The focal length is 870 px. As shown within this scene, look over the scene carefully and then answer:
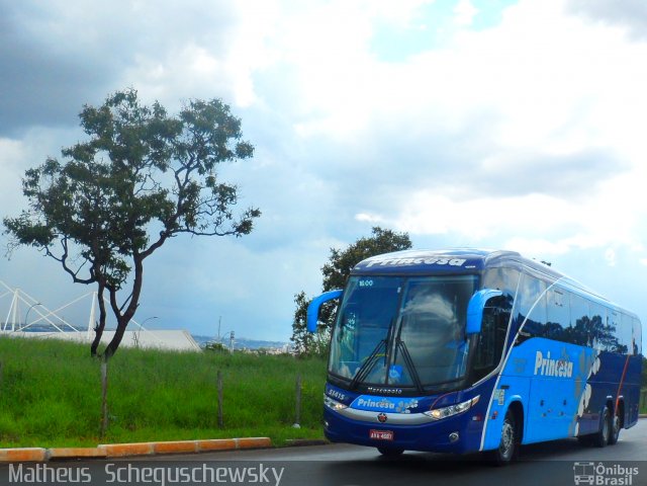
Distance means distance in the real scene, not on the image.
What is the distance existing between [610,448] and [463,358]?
972 cm

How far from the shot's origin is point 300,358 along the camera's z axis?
3903 cm

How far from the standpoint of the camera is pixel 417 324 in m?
13.8

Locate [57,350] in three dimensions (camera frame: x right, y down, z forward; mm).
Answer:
(-9534, 3854, 31047)

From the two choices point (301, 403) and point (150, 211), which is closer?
point (301, 403)

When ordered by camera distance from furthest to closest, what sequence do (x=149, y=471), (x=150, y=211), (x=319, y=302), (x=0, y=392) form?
(x=150, y=211) > (x=0, y=392) > (x=319, y=302) > (x=149, y=471)

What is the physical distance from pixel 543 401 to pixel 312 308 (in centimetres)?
519

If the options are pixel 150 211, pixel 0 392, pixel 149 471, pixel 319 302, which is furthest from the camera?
pixel 150 211

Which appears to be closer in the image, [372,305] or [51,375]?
[372,305]

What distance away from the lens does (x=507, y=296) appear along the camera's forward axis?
14891 millimetres

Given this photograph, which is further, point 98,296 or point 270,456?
point 98,296

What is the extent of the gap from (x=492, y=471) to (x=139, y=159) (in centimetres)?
1897

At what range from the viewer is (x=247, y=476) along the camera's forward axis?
12.2 m

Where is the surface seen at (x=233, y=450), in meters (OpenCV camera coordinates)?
(-1.82, 4.15, 17.42)

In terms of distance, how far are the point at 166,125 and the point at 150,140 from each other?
0.78 m

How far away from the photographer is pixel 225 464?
13.9 m

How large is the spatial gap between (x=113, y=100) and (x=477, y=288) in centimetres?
1983

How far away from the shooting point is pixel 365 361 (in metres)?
13.9

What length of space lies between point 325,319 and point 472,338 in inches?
1069

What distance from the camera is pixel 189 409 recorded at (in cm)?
2027

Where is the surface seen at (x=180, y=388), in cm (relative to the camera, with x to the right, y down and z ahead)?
(-360, 365, 2181)

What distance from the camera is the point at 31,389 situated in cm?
1948

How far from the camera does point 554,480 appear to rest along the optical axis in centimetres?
1323
